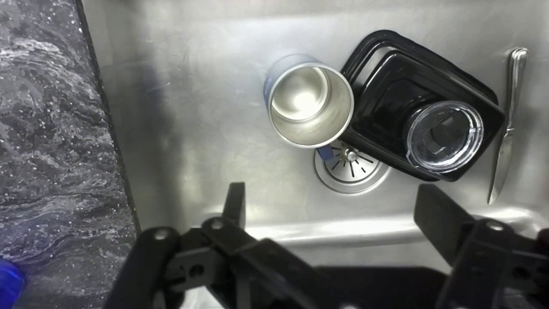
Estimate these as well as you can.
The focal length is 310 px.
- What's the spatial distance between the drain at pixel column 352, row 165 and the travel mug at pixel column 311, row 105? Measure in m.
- It's about 0.113 m.
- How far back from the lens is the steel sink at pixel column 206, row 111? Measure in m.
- Looks like 0.415 m.
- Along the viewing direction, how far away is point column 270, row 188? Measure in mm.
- 465 mm, roughly.
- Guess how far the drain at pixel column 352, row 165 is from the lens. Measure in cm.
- I'd estimate 46.4 cm.
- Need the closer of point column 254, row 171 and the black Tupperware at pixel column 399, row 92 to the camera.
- Closer: the black Tupperware at pixel column 399, row 92
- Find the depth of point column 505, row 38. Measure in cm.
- Estimated at 39.8 cm.
